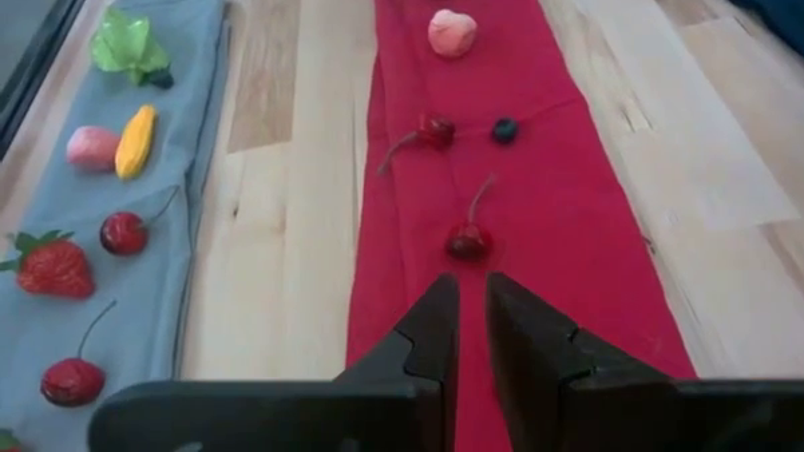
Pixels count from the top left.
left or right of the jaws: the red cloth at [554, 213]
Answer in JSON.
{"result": "right"}
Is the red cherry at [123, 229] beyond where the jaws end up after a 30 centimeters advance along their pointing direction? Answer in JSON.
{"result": false}
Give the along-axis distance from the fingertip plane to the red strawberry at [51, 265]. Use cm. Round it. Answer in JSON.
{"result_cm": 11}
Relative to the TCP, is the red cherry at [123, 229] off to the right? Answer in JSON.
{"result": false}
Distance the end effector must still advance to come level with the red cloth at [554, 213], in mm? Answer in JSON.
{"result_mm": 110}
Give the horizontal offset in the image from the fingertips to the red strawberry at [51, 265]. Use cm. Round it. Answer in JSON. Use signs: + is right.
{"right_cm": -21}
